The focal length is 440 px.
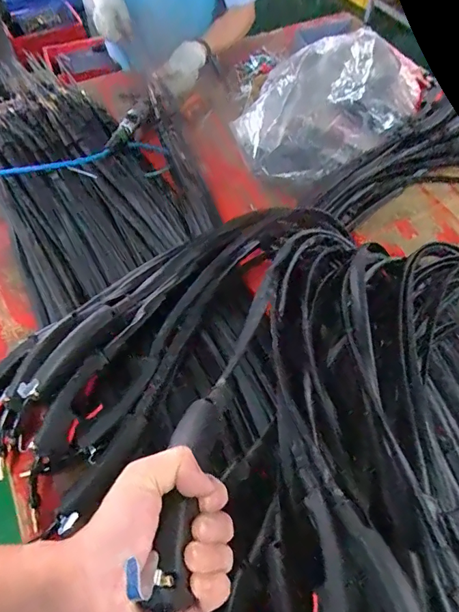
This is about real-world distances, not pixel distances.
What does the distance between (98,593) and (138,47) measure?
1.386m

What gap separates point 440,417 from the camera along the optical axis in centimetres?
67.1

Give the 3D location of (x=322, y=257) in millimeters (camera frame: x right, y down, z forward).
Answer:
(159, -83, 748)

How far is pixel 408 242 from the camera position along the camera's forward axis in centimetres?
88.8

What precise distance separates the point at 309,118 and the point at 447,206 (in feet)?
1.163

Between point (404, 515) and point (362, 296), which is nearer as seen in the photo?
point (404, 515)

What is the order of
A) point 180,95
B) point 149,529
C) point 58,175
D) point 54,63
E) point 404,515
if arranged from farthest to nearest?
point 54,63 > point 180,95 > point 58,175 > point 404,515 > point 149,529

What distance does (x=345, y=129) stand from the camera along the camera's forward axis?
3.070ft

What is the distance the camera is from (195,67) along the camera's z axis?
104.7cm

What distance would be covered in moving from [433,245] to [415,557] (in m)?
0.516

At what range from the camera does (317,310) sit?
704 millimetres

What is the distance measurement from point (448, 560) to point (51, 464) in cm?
52.7

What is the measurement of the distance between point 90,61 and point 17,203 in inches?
62.20

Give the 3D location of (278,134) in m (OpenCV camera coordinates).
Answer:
(0.104, -0.364, 0.935)

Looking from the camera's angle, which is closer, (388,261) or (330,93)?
(388,261)

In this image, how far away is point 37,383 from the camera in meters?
0.616

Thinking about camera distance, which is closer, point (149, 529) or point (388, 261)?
point (149, 529)

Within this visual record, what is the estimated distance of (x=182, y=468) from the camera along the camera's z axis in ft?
0.972

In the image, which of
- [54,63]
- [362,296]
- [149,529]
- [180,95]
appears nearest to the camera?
[149,529]

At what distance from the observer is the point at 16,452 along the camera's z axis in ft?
2.089

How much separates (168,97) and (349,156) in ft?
1.489

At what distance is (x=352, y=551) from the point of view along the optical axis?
0.469 meters

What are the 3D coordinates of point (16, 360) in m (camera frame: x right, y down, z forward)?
(-0.323, 0.083, 0.666)
